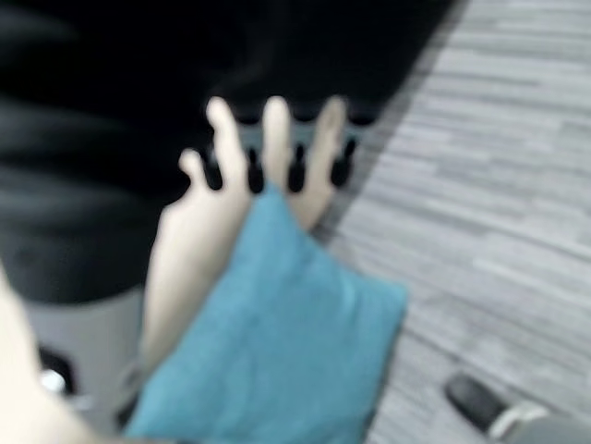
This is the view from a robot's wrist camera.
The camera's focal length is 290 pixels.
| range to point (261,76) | 2.7 inches. |
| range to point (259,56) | 2.5 inches. |
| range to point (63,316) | 4.1 inches. |
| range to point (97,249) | 3.6 inches. |
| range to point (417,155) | 29.5 inches. |
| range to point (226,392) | 14.3 inches. |
